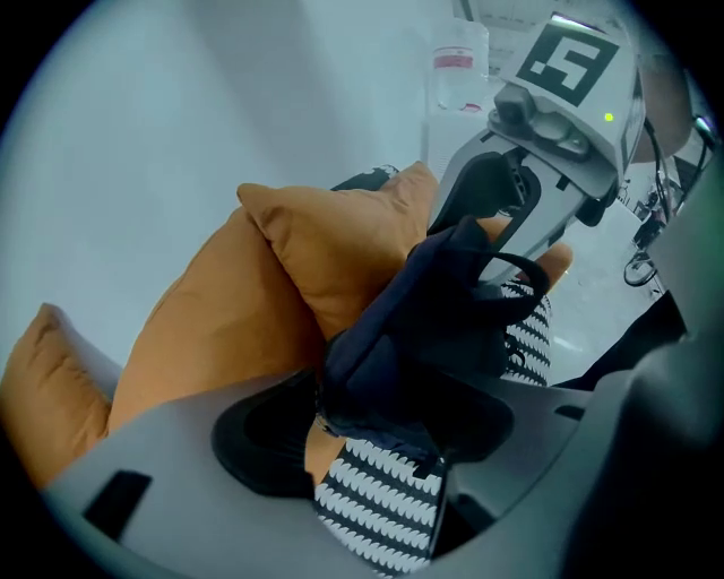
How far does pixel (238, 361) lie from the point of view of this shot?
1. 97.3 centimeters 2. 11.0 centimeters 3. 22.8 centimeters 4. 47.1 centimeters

2. 11.0 centimeters

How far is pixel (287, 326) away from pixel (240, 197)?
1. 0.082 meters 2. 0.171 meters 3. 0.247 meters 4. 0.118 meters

4. 0.118 meters

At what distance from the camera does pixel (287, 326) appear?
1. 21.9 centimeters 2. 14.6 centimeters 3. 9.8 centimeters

2. 14.6 centimeters

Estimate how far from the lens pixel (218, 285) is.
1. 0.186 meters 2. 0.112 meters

2. 0.112 meters

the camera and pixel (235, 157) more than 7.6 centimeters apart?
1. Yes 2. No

1. Yes

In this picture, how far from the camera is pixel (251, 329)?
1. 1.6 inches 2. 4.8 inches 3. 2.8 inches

2. 4.8 inches

